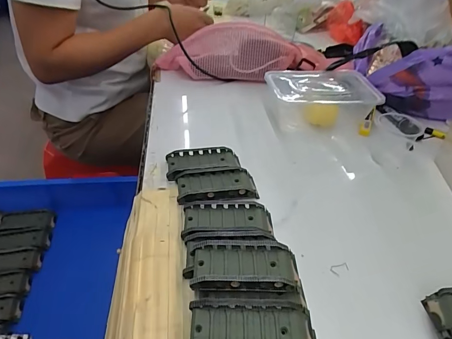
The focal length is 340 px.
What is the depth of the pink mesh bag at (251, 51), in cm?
66.2
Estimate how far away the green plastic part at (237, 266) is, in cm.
31.5
